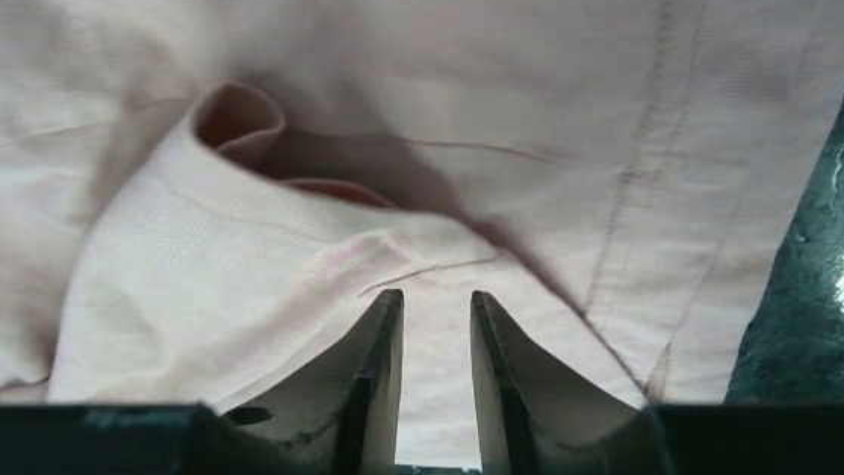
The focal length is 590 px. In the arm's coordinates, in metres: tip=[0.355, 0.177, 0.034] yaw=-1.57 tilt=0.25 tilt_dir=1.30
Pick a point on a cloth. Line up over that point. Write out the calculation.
Cloth: pixel (584, 62)
Where the gripper would land: (448, 260)
Error right in the picture ≈ 0.026 m
Error up in the picture ≈ 0.058 m
Picture right, in the arm's axes = (cos(yaw), sin(yaw)) = (cos(-1.57), sin(-1.57)) = (0.001, -1.000)
Picture up, in the arm's axes = (-sin(yaw), cos(yaw)) = (1.000, 0.001)
Move = error right * picture right + error up * picture up = 0.026 * (0.001, -1.000) + 0.058 * (1.000, 0.001) = (0.058, -0.026) m
Goal = tip + move = (0.355, 0.177) + (0.058, -0.026) = (0.413, 0.151) m
Distance to move = sqrt(0.058^2 + (-0.026)^2) = 0.064 m
Already lined up (within 0.02 m)? 0.064 >= 0.02, so no
